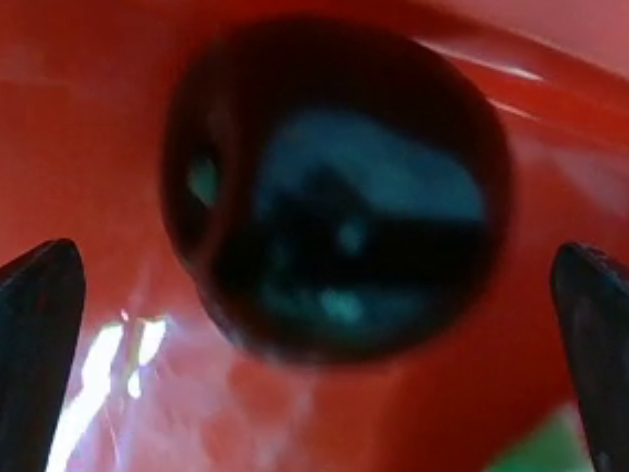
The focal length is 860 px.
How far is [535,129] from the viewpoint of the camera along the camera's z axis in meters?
0.20

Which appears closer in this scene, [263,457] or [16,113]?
[16,113]

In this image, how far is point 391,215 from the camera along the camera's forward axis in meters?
0.13

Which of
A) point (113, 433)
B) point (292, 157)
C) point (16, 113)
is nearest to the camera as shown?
point (292, 157)

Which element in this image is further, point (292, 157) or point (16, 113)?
point (16, 113)

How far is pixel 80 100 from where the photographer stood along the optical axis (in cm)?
16.7

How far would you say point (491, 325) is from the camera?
204mm

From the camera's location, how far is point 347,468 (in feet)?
0.67

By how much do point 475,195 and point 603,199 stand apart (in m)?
0.08

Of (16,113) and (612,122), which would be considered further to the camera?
(612,122)

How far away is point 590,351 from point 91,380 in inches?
3.99

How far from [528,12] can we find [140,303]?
10.5cm

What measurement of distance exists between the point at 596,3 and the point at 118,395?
0.12 meters

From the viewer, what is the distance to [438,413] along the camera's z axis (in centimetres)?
20.6

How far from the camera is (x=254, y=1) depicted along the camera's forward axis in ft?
0.55

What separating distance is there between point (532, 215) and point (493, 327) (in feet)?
0.09

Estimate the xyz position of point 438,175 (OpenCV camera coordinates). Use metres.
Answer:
(0.019, -0.009, 0.131)

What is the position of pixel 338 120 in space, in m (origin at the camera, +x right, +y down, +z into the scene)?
(0.004, -0.017, 0.128)

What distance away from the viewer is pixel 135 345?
0.600ft

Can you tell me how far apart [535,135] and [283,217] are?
8.9 cm

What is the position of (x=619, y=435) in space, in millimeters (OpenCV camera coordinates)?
(43, 28, 123)

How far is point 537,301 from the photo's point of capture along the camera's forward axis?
0.21 m

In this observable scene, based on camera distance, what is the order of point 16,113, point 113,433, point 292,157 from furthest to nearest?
1. point 113,433
2. point 16,113
3. point 292,157
